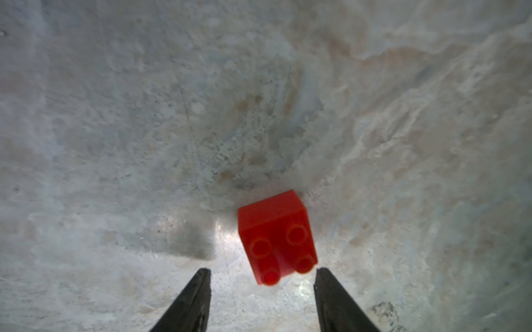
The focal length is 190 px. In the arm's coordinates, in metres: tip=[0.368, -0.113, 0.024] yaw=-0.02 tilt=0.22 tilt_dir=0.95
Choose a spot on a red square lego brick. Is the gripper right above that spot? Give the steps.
Red square lego brick: pixel (276, 238)
Where the gripper would land: (262, 274)
Offset right in the picture ≈ 0.005 m
Offset up in the picture ≈ 0.025 m
Picture right, in the arm's axes = (cos(yaw), sin(yaw)) = (cos(-0.02), sin(-0.02)) = (1.000, -0.020)
Picture up, in the arm's axes = (-sin(yaw), cos(yaw)) = (0.020, 1.000)
Move = offset right × picture right + offset up × picture up = 0.005 × (1.000, -0.020) + 0.025 × (0.020, 1.000) = (0.005, 0.025) m
Target = tip + move = (0.368, -0.113) + (0.005, 0.025) = (0.373, -0.088) m
Distance to move = √(0.005² + 0.025²) = 0.025 m
Lined up (within 0.02 m)? 0.025 ≥ 0.02, so no
